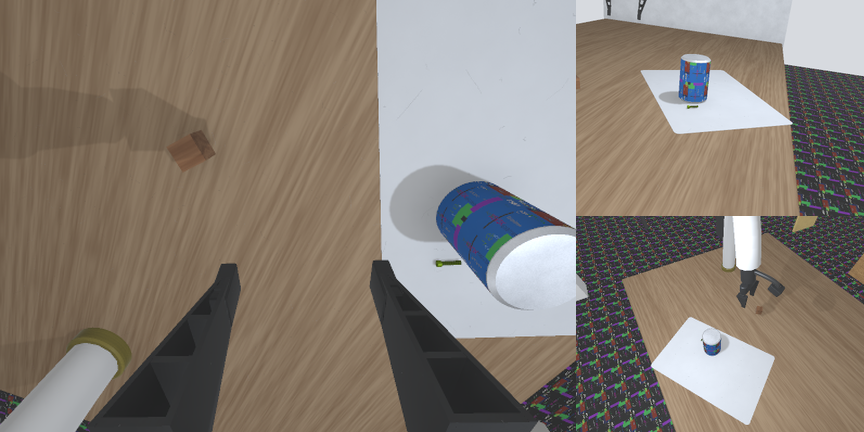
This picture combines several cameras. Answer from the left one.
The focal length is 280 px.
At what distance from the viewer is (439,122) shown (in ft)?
0.864

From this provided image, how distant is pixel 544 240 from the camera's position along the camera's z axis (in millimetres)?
188

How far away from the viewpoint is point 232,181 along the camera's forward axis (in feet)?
1.033

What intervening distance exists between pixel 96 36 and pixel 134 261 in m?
0.257

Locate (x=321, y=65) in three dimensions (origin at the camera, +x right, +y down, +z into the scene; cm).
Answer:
(3.2, -14.2, 25.5)

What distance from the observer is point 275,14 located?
0.792 ft

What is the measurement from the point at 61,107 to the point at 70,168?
6.8cm

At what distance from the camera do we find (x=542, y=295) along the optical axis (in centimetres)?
20.7

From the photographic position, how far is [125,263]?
38.2cm

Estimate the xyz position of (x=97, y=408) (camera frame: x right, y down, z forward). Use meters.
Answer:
(-0.337, 0.338, 0.528)

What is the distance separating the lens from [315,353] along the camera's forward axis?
413mm

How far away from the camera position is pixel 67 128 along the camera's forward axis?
31.0cm

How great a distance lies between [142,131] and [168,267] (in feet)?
0.572

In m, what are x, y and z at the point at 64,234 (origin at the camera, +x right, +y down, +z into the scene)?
(-0.287, 0.023, 0.373)

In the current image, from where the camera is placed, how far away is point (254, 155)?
299 millimetres

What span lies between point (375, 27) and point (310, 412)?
0.540 metres
